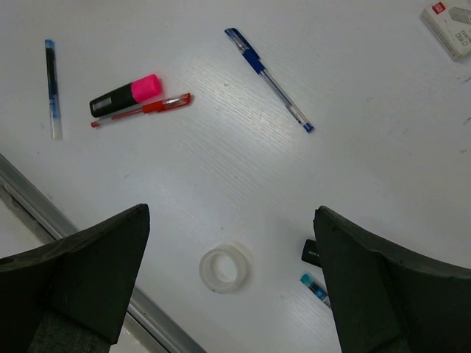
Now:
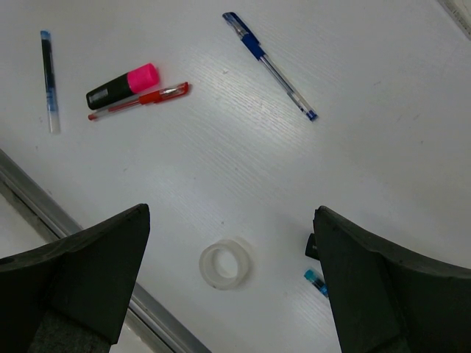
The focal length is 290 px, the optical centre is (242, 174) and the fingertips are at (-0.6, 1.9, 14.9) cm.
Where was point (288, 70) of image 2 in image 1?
[287, 84]
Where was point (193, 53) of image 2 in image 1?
[195, 65]
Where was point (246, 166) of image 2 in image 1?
[245, 174]
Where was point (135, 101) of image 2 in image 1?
[138, 110]
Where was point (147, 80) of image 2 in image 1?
[151, 90]
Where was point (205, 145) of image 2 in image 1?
[206, 154]
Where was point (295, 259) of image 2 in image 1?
[292, 264]
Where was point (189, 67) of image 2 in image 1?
[191, 78]
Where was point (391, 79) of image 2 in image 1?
[383, 95]
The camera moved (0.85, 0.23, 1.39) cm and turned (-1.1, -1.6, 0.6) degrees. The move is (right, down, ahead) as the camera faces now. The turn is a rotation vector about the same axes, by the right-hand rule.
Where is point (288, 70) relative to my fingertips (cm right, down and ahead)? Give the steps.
Match in image 1: (287, 84)
Lens distortion: small
Without the rotation = (287, 84) rotated by (1.1, 1.6, -0.6) degrees = (295, 77)
Parallax in x = 295 − 288 = 7 px, too small to triangulate
Estimated depth ≈ 29.4 cm
Right of the camera = (x − centre x) × depth ÷ focal length = (288 − 242) × 29.4 ÷ 290 = 4.7 cm
Down from the camera = (y − centre y) × depth ÷ focal length = (70 − 174) × 29.4 ÷ 290 = -10.5 cm
Offset = (right, down, depth) − fingertips = (4.7, -10.5, 29.4) − (-0.6, 1.9, 14.9) = (5.3, -12.4, 14.5) cm
Between the fingers? no
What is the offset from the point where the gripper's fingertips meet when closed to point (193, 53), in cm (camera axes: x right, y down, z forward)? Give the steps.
Match in image 1: (195, 65)
Lens distortion: small
Without the rotation = (195, 65) rotated by (1.1, 1.6, -0.6) degrees = (202, 60)
Parallax in x = 202 − 193 = 9 px, too small to triangulate
Estimated depth ≈ 32.8 cm
Right of the camera = (x − centre x) × depth ÷ focal length = (193 − 242) × 32.8 ÷ 290 = -5.5 cm
Down from the camera = (y − centre y) × depth ÷ focal length = (53 − 174) × 32.8 ÷ 290 = -13.7 cm
Offset = (right, down, depth) − fingertips = (-5.5, -13.7, 32.8) − (-0.6, 1.9, 14.9) = (-4.9, -15.6, 17.9) cm
Between the fingers? no
